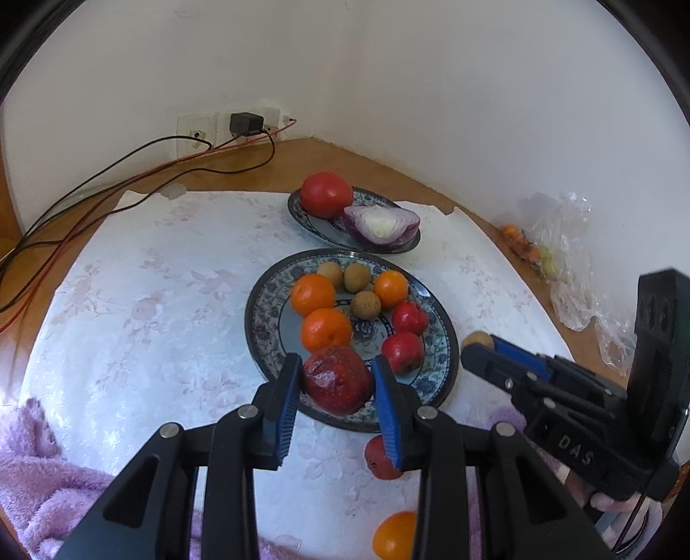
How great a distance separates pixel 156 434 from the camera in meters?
0.06

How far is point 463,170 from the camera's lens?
1.660 ft

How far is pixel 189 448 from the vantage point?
0.06 m

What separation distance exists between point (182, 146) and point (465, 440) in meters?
0.56

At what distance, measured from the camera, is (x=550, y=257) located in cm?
38.5

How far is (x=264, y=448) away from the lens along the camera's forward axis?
6.6cm

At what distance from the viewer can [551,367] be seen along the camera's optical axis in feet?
0.42

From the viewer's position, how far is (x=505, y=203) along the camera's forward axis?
483mm

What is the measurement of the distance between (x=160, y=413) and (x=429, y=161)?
26.21 inches

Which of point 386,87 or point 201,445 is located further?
point 386,87

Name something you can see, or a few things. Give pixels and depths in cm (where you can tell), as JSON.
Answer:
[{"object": "patterned blue plate", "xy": [440, 327], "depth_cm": 22.6}, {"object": "plastic bag", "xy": [560, 259]}, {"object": "purple towel", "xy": [39, 473]}, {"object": "tomato", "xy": [326, 194], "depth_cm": 29.8}, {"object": "orange", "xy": [394, 534]}, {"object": "half red onion", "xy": [382, 223], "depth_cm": 25.8}]

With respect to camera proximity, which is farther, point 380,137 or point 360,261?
point 380,137

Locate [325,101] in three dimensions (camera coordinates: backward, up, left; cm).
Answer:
(-58.9, 53.7, 2.1)

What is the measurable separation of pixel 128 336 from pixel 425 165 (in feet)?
2.13

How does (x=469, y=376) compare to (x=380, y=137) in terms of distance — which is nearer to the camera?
(x=469, y=376)

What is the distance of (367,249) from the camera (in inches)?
11.27

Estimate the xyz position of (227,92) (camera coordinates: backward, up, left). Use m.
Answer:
(-0.379, 0.406, 0.212)

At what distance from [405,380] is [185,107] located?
541 mm
